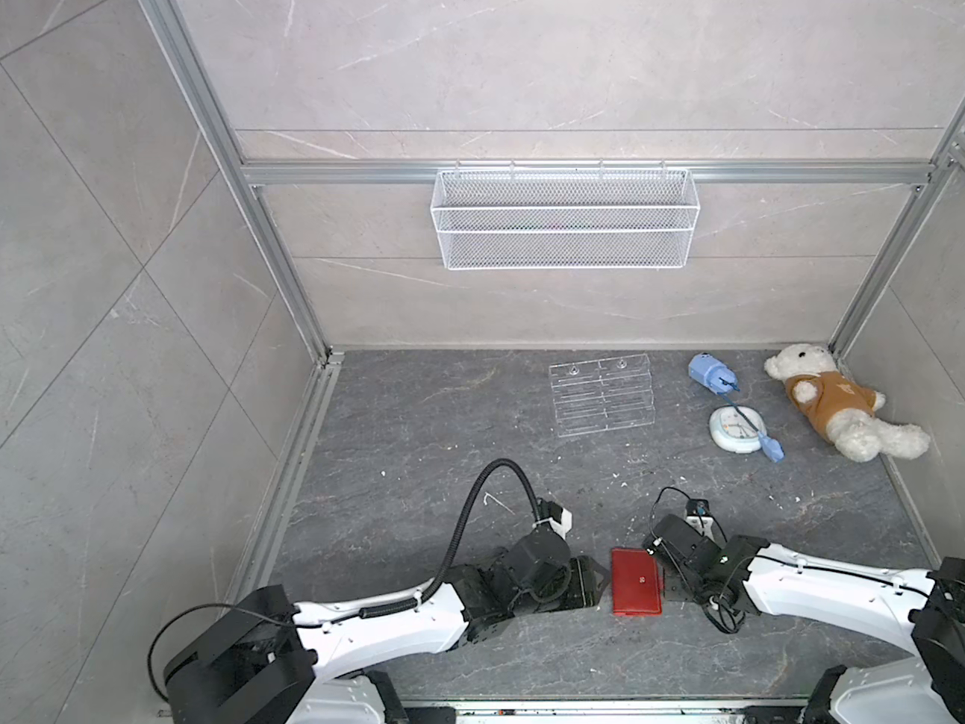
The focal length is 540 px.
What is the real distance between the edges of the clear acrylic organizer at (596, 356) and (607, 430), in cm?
14.9
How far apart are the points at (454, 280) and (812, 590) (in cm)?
86.5
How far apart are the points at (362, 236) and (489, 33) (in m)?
0.44
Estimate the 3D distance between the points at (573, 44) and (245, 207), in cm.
62.3
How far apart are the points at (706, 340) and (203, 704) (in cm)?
111.1
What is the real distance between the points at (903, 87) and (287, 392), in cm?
126.0
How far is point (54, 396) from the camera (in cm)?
60.7
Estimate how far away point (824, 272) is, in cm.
111.2
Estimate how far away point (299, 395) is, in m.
1.22
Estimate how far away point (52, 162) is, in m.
0.61
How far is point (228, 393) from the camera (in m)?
0.93
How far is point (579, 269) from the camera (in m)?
1.11
